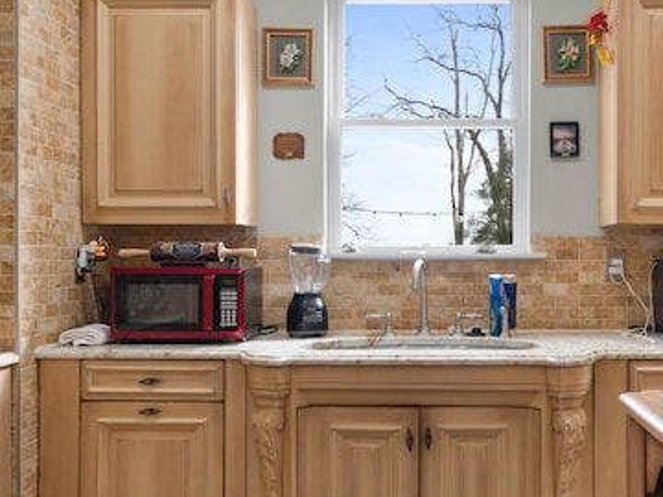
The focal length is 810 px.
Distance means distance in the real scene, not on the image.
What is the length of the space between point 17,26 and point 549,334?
235 cm

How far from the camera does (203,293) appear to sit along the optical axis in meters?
3.17

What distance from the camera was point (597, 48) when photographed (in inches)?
133

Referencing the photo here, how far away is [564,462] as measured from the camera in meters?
2.70

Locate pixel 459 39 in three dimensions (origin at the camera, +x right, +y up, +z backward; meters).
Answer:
(0.59, 0.97, -3.72)

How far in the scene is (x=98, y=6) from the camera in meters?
3.41

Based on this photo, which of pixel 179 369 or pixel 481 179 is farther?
pixel 481 179

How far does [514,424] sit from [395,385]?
438 millimetres

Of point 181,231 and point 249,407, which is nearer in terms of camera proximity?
point 249,407

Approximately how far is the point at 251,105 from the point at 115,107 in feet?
1.81

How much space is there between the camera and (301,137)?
12.0 ft

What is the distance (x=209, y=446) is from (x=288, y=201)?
1.18 m

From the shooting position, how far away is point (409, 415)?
280 cm

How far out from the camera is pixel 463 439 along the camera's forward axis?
9.13 ft

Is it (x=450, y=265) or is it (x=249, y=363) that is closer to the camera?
(x=249, y=363)

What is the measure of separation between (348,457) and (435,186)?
1416mm

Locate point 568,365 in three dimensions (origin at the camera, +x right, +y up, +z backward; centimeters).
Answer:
(81, -40, -269)

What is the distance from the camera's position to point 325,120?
366cm

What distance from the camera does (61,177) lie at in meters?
3.26

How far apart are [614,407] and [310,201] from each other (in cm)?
158

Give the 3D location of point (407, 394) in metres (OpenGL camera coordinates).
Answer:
(0.27, -0.51, -2.81)
